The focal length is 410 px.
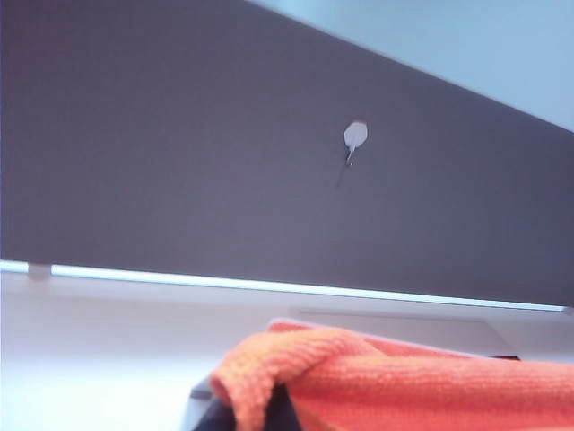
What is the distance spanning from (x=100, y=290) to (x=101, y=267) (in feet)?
0.090

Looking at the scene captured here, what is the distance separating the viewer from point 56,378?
1.188 feet

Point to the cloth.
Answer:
[404,382]

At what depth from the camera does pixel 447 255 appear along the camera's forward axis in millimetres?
657

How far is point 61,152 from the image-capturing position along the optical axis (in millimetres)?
396

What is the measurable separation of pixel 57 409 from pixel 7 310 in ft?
0.433

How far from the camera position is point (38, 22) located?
0.338 metres

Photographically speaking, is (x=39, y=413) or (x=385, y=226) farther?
(x=385, y=226)

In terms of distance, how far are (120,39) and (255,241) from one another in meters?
0.270

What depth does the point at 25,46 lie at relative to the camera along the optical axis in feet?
1.127

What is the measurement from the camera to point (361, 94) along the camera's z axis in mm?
465

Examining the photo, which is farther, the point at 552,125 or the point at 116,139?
the point at 552,125

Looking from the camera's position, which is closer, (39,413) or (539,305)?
(39,413)

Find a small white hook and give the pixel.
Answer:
[356,135]

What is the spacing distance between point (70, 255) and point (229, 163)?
20.3 centimetres

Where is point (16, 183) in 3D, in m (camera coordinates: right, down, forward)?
(-0.271, -0.032, 0.398)

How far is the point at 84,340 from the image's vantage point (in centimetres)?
40.8

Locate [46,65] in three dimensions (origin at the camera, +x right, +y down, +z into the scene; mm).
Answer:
(-216, -132, 356)

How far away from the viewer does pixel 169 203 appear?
0.460m
